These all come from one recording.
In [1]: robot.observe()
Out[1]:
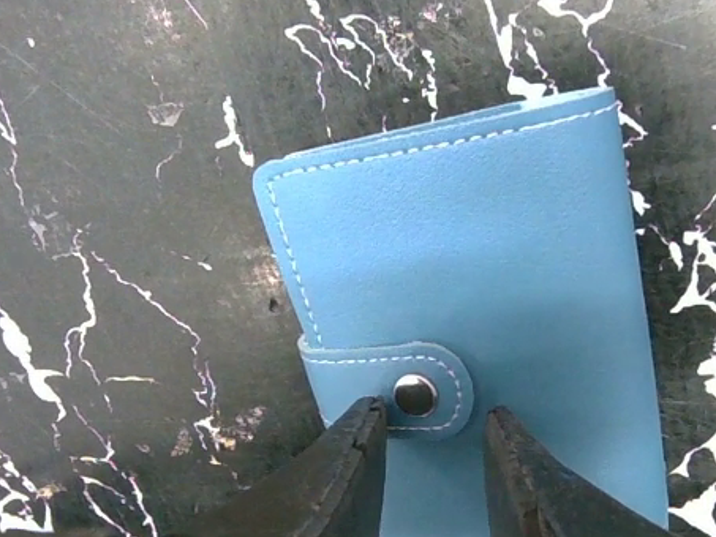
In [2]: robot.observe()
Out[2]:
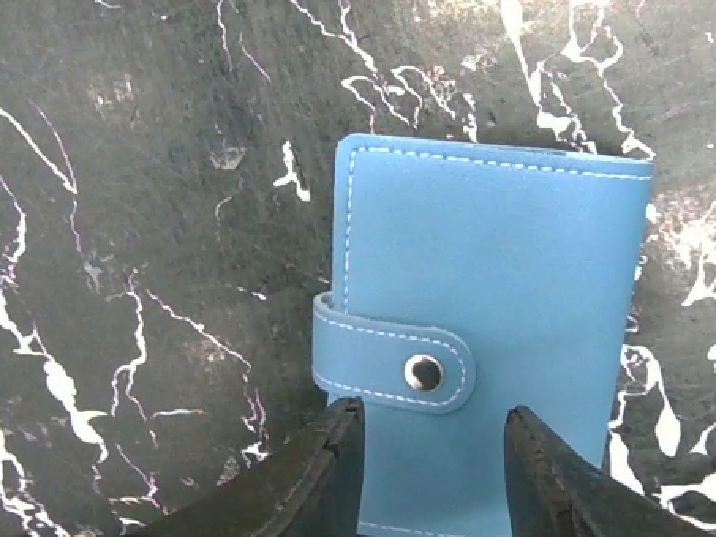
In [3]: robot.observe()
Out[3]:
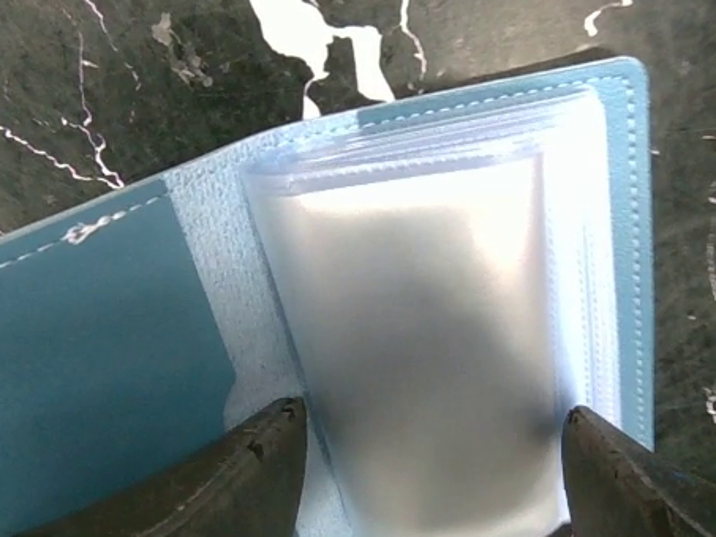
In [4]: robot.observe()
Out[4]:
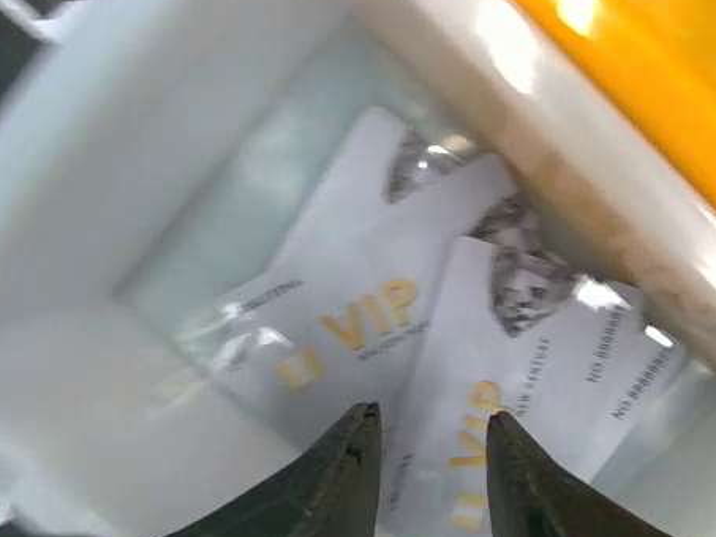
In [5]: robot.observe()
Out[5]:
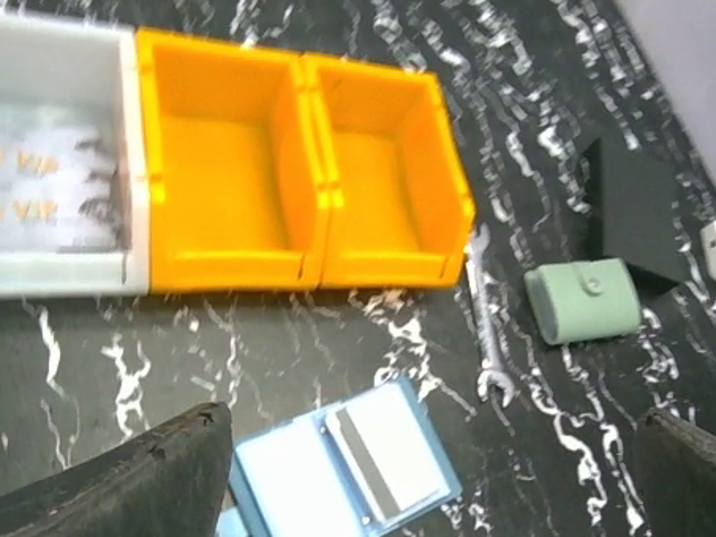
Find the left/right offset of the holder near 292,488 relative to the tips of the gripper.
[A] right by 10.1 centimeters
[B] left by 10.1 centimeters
B
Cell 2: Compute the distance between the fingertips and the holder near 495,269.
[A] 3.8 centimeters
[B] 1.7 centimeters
A
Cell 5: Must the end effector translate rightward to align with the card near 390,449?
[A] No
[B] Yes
A
